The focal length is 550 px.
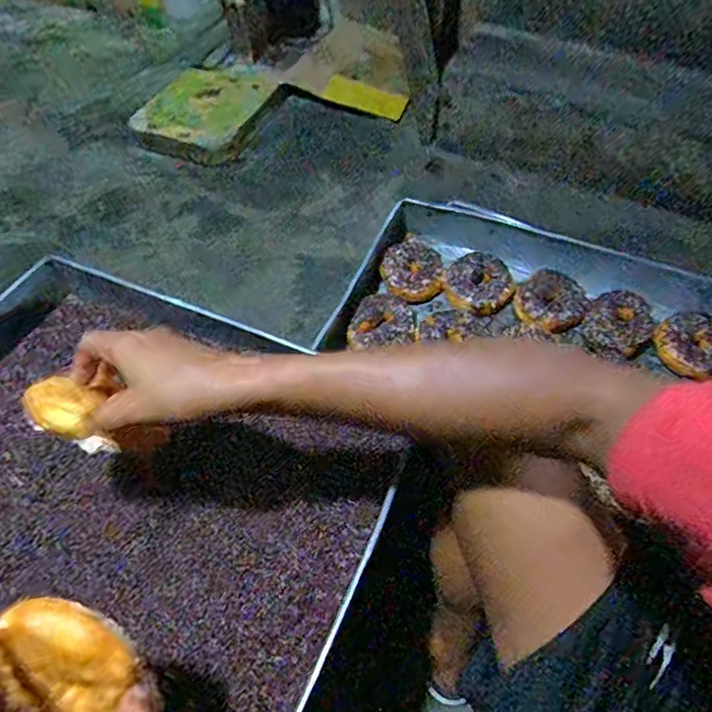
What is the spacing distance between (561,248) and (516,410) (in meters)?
0.51

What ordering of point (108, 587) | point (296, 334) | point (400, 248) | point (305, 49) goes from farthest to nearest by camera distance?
1. point (305, 49)
2. point (296, 334)
3. point (400, 248)
4. point (108, 587)

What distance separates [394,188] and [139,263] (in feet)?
2.30

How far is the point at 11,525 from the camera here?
19.89 inches

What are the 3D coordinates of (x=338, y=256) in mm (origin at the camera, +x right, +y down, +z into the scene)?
(-38, -221, 1226)

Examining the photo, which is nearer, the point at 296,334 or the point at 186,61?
the point at 296,334

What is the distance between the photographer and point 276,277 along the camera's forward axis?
1317mm

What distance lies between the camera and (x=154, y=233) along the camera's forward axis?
1385 mm

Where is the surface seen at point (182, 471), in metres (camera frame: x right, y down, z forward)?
(-0.161, 0.108, 0.513)

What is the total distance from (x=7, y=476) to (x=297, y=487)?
279mm

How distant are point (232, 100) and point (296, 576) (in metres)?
1.70

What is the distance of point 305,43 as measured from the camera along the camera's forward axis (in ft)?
5.35

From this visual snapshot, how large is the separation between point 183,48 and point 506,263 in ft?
4.80

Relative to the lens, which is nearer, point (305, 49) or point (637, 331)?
point (637, 331)

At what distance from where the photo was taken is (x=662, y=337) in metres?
0.74

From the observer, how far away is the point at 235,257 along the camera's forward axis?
1350 mm

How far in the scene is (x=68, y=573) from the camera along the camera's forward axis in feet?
1.57

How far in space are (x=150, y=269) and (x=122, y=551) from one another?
1.07 metres

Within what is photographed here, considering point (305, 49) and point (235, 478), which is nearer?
point (235, 478)

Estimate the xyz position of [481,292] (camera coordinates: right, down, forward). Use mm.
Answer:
(185, -94, 799)

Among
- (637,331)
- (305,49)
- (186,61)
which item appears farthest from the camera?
(186,61)

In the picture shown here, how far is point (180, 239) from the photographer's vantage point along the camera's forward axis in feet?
4.52

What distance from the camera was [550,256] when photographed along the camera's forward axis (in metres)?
0.80
